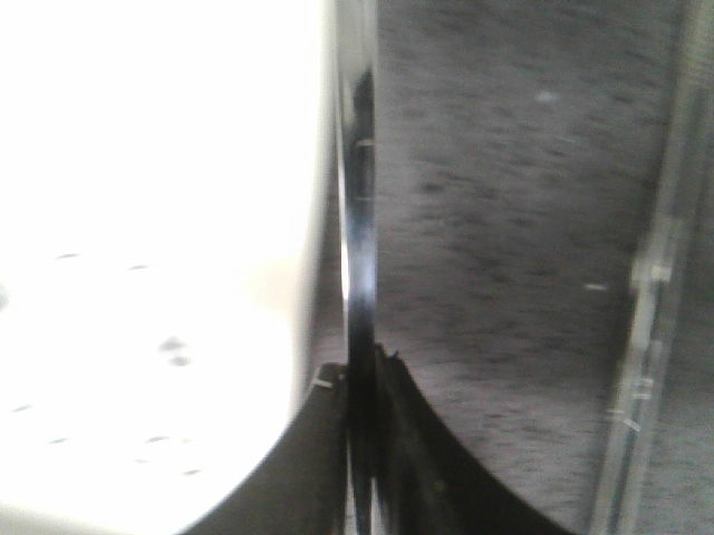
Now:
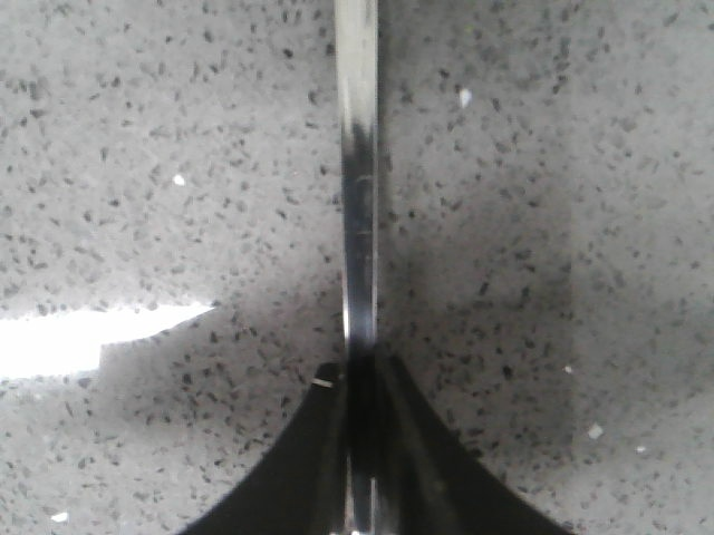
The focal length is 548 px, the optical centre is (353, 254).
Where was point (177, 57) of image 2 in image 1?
out of view
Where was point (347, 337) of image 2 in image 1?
moved
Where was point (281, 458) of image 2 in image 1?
on the gripper
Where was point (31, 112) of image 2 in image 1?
out of view
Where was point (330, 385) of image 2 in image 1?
on the gripper
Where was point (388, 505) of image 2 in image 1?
on the gripper
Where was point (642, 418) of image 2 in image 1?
out of view
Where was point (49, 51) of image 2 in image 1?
out of view
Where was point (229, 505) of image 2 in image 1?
on the gripper
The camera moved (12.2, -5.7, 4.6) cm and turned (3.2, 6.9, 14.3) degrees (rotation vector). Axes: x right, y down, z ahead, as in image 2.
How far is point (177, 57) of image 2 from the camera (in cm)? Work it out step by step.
Same point in image 1: out of view, so can't triangulate
Depth by eye ≈ 11.6 cm
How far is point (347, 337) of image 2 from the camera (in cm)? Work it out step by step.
Same point in image 1: it moved, so can't triangulate
Depth by eye ≈ 12.3 cm
